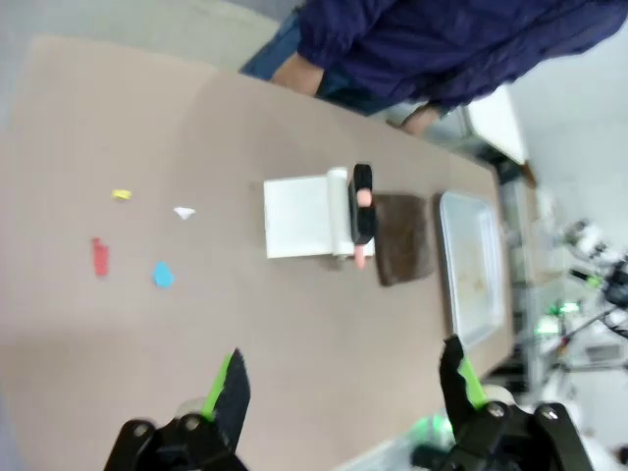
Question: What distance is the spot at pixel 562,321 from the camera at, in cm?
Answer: roughly 169.6 centimetres

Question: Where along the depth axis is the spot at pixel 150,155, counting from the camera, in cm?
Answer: roughly 37.1 centimetres

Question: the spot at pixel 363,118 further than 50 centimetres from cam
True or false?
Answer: true

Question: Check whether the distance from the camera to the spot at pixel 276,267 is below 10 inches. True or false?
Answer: false

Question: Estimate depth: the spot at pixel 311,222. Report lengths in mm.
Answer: roughly 448 millimetres

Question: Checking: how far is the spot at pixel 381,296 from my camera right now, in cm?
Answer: roughly 58.8 centimetres

